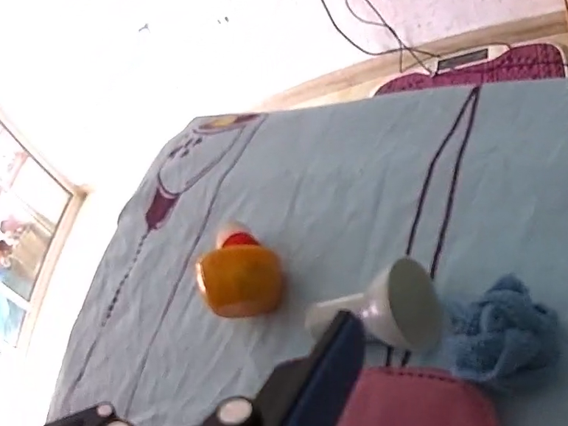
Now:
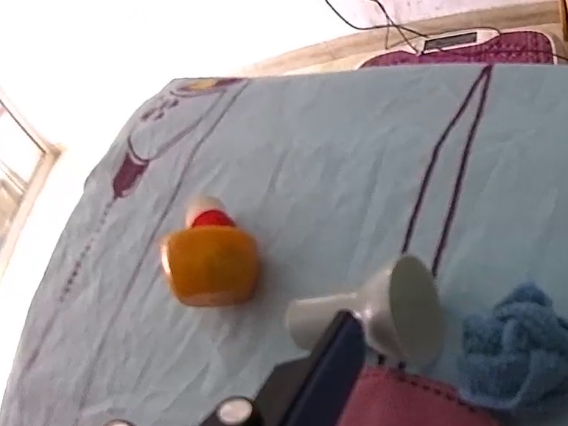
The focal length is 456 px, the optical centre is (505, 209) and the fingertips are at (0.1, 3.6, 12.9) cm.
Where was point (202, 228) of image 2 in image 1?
[231, 248]
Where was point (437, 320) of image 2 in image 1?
[436, 315]
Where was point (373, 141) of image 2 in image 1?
[378, 162]
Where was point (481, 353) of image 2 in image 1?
[465, 334]
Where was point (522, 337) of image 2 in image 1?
[499, 319]
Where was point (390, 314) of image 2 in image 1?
[389, 309]
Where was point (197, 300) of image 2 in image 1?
[230, 311]
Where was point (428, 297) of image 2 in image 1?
[426, 294]
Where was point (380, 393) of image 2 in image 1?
[383, 380]
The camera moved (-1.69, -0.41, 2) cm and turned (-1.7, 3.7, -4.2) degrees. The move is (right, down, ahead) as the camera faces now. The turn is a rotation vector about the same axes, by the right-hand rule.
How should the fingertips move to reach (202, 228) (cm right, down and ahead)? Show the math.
Same point in image 1: (231, 248)
Lens distortion: too large to triangulate
Estimated depth ~ 13.8 cm
Right of the camera ~ -10.9 cm
Down from the camera ~ 0.7 cm
Offset = (right, down, depth) - fingertips = (-10.9, 0.7, 13.8) - (0.1, 3.6, 12.9) = (-11.0, -2.9, 0.9) cm
If I closed now, would that point be between the fingertips? no
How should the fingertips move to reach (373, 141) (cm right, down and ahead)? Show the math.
Same point in image 1: (378, 162)
Lens distortion: small
Corrected for the turn = (378, 162) rotated by (1.7, -3.7, 4.2) degrees = (350, 137)
Shift in x = 350 - 373 = -23 px
Pixels from centre = 350 - 505 = -155 px
Depth = (focal length * move right - pixels from centre * move ahead) / shift = (456 * (-1.69) - (-155) * 2) / (-23) = (-770.64 - (-310)) / (-23) = -460.64 / (-23) = 20.0 cm
Right of the camera ~ -6.0 cm
Down from the camera ~ -3.1 cm
Offset = (right, down, depth) - fingertips = (-6.0, -3.1, 20.0) - (0.1, 3.6, 12.9) = (-6.1, -6.7, 7.1) cm
If I closed now, would that point be between the fingertips? no
